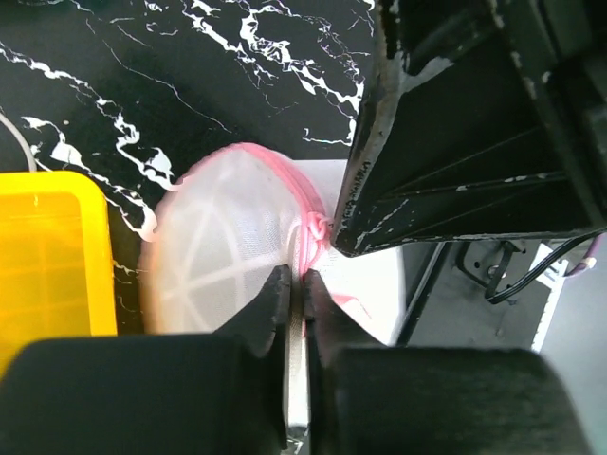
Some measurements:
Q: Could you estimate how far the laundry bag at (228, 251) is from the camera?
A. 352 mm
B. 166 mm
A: B
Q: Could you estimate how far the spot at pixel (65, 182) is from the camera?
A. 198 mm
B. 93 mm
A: A
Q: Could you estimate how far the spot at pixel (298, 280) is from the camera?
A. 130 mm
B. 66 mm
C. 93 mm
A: A
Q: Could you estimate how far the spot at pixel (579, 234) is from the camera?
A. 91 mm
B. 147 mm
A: A
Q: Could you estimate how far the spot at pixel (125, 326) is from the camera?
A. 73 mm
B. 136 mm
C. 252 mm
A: C
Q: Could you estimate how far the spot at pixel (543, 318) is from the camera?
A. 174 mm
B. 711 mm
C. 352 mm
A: C
